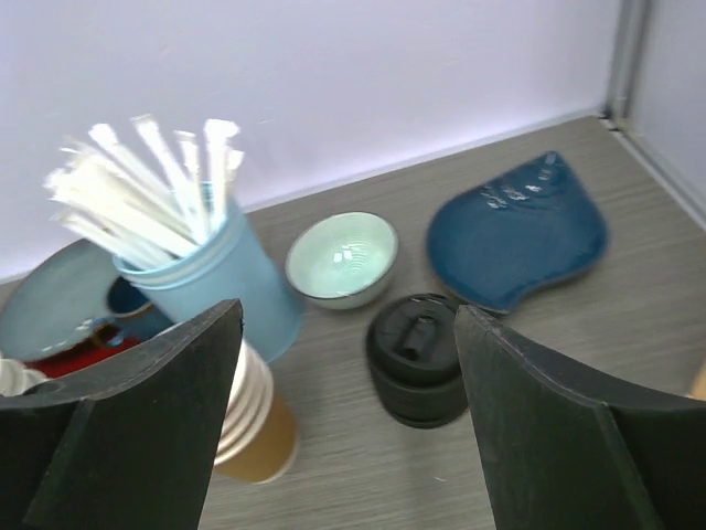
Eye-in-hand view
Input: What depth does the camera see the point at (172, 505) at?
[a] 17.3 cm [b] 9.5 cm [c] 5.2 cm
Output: [b] 9.5 cm
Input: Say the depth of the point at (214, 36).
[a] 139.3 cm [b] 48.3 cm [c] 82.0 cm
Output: [b] 48.3 cm
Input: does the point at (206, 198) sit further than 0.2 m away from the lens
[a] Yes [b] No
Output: [a] Yes
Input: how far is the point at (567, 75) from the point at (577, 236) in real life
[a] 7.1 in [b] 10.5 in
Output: [b] 10.5 in
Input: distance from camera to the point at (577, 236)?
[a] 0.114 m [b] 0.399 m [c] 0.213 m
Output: [b] 0.399 m
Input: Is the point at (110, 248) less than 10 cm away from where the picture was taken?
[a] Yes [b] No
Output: [b] No
